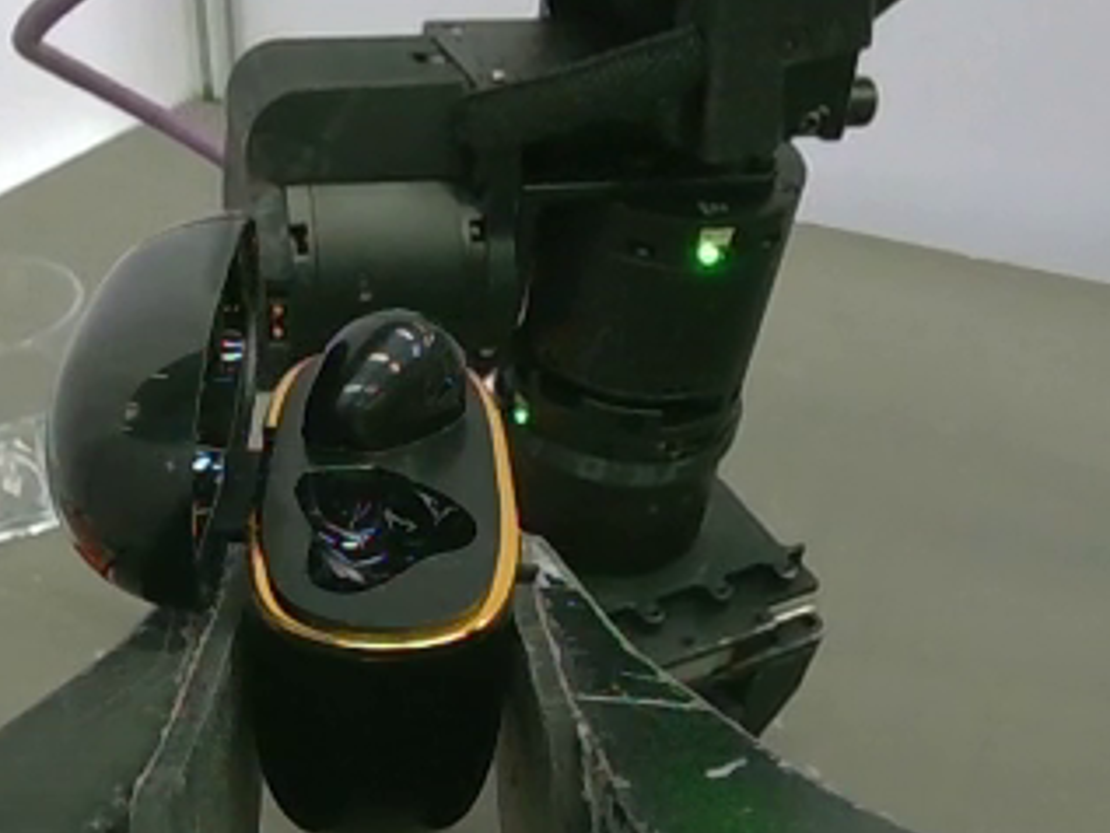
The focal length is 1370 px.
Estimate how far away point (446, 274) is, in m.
0.267
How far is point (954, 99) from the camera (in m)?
0.762
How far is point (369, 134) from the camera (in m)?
0.261
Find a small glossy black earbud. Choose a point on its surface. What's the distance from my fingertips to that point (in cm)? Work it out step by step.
Where the fingertips would meet: pixel (380, 574), depth ≈ 14.9 cm
Small glossy black earbud: pixel (390, 393), depth ≈ 12.5 cm
Forward = object depth − fingertip depth = 12.5 − 14.9 = -2.4 cm
Right of the fingertips ≈ 0.1 cm
Down from the fingertips ≈ -1.9 cm
Total distance = √(forward² + right² + down²) = √((-2.4)² + 0.1² + (-1.9)²) = 3.1 cm
